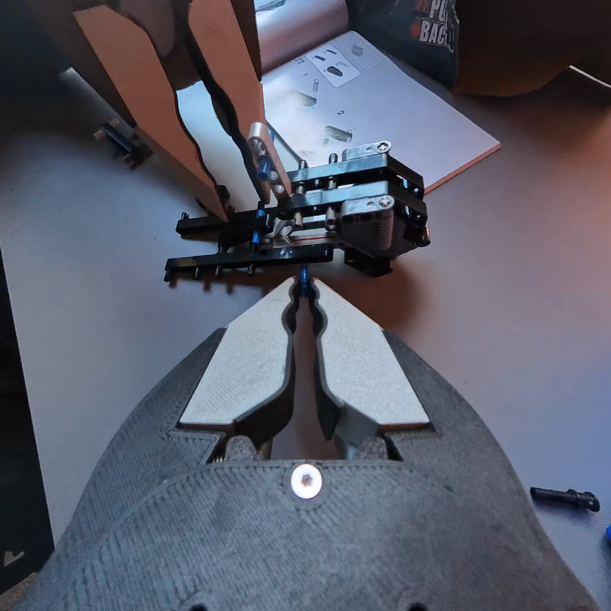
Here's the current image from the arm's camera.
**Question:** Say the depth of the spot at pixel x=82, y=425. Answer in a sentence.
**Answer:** It's about 155 mm away.

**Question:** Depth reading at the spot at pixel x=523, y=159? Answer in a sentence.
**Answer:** It's 187 mm away.

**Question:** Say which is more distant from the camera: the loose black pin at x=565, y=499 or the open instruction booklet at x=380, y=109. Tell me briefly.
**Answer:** The open instruction booklet, I'd say.

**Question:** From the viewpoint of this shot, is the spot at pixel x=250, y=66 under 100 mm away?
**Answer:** no

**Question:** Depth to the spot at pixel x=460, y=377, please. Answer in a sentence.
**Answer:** The spot at pixel x=460, y=377 sits about 143 mm away.

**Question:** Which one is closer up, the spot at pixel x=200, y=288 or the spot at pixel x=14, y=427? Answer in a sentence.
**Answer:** It looks like the spot at pixel x=200, y=288 is nearer.

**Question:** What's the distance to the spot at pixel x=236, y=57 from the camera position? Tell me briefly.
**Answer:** Looks like 135 mm.

